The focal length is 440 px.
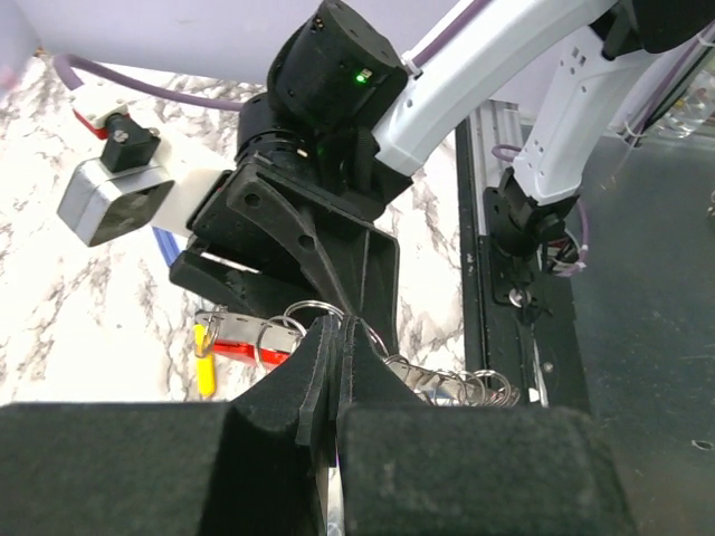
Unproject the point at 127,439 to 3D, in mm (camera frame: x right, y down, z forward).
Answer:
(-17, 12, 32)

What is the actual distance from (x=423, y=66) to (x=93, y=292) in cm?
46.6

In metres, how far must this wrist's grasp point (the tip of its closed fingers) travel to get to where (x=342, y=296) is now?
0.072

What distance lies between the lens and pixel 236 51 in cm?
72.4

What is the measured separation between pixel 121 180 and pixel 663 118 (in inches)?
35.67

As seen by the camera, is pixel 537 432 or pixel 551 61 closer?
pixel 537 432

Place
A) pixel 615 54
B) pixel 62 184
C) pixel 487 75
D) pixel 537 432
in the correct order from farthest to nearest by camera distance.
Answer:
1. pixel 62 184
2. pixel 615 54
3. pixel 487 75
4. pixel 537 432

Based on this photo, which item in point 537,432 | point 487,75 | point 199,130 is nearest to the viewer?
point 537,432

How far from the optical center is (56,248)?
1.811 ft

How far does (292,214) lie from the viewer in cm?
21.1

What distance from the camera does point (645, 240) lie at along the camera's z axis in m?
0.667

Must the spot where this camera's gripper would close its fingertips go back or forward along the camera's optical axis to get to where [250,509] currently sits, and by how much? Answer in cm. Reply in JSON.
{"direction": "back", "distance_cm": 10.5}

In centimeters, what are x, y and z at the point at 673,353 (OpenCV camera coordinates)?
(41.5, 10.6, 57.6)

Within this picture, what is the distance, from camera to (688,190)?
0.731 m

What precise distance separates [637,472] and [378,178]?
1.501 feet

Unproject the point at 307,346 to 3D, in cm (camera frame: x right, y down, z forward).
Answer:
(-1.4, 1.9, 11.1)

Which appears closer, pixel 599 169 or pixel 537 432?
pixel 537 432

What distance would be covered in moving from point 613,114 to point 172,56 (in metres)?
0.687

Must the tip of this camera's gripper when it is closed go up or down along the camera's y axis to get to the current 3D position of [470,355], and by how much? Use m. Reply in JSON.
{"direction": "down", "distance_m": 0.084}

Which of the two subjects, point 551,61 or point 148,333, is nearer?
point 148,333

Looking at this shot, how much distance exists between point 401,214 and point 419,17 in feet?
1.004

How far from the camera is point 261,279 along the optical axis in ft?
0.837

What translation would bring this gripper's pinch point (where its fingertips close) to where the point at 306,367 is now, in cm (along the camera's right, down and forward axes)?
(-0.5, 0.2, -5.3)

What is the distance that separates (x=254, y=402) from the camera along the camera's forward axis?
0.077 metres

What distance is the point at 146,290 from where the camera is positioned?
0.537m

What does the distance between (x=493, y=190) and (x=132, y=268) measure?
1.720 ft

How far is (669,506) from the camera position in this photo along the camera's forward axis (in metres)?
0.482
